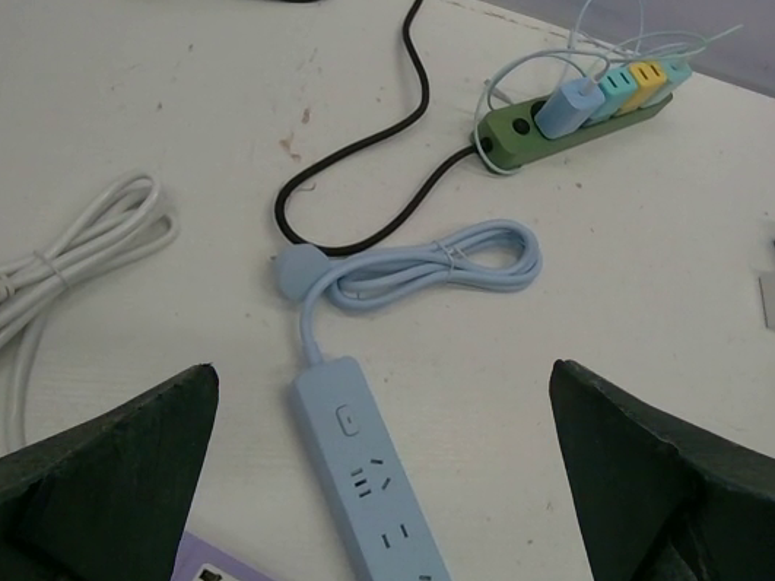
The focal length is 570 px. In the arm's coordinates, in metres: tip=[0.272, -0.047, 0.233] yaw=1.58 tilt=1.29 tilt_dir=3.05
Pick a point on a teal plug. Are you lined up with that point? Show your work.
Teal plug: pixel (616, 85)
Where the gripper would land, going straight down: (276, 465)
Error right in the picture ≈ 0.246 m
Error up in the picture ≈ 0.310 m
Picture right, in the arm's axes = (cos(yaw), sin(yaw)) = (cos(1.58), sin(1.58)) = (-0.009, 1.000)
Picture up, in the arm's axes = (-sin(yaw), cos(yaw)) = (-1.000, -0.009)
Move = error right × picture right + error up × picture up = 0.246 × (-0.009, 1.000) + 0.310 × (-1.000, -0.009) = (-0.312, 0.243) m
Target = tip + move = (0.272, -0.047) + (-0.312, 0.243) = (-0.040, 0.196) m
Length of the move = √((-0.312)² + 0.243²) = 0.395 m
Lined up (within 0.02 m)? 0.395 ≥ 0.02, so no
